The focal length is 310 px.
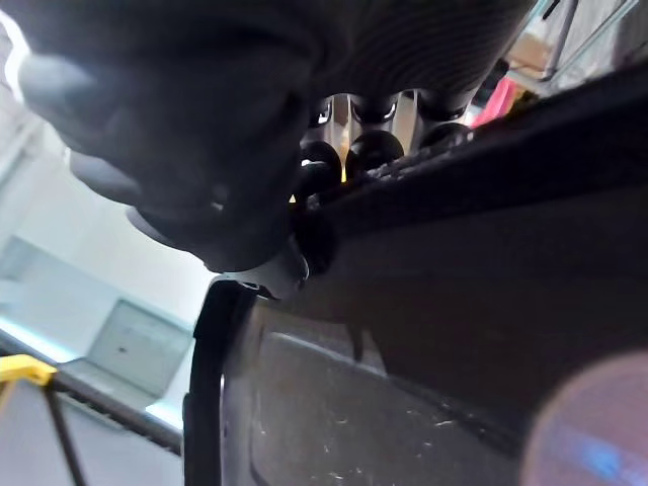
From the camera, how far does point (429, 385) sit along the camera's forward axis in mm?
86

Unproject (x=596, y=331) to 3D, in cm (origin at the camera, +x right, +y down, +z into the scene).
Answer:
(5.6, 1.6, 6.0)

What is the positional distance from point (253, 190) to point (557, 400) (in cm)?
7.7

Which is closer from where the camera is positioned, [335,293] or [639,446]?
[639,446]

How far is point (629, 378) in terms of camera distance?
0.058 m

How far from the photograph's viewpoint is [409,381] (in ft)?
0.298

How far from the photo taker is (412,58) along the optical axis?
67 mm

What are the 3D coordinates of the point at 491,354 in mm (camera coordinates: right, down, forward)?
(42, 24, 73)

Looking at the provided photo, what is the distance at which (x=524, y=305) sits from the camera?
0.068 m

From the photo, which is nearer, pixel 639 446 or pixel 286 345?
pixel 639 446

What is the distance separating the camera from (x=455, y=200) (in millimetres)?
72

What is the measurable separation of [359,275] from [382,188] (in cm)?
3.2

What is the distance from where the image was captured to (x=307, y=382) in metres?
0.128

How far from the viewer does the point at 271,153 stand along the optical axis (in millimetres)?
60

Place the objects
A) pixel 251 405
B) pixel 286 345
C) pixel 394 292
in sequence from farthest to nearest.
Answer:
pixel 251 405
pixel 286 345
pixel 394 292

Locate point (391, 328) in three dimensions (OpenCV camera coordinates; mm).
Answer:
(23, 23, 95)

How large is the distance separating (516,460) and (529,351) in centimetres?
2.6

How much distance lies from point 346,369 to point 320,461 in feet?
0.146

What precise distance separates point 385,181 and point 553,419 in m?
0.065

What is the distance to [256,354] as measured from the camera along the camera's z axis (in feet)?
0.525

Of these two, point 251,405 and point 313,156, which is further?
point 251,405

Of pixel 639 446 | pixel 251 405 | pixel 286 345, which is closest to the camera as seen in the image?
pixel 639 446
